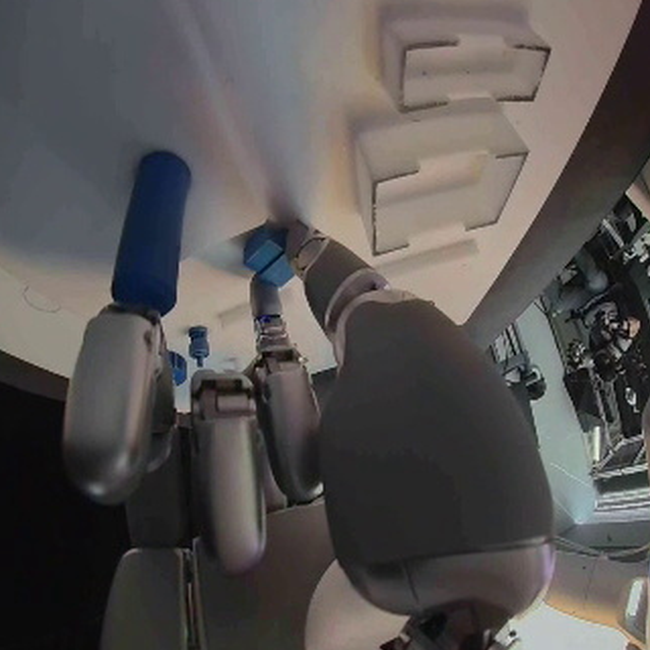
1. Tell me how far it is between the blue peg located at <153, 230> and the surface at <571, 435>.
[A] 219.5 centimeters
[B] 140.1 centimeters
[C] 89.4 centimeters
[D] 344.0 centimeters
[D]
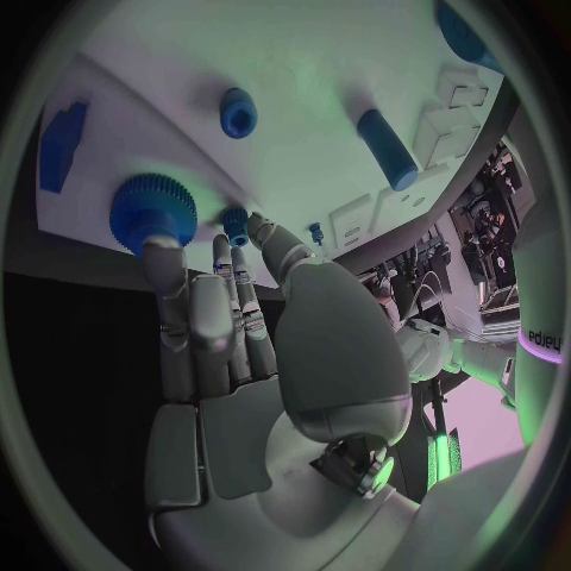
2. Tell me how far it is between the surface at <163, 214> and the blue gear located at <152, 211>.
0.7 centimeters
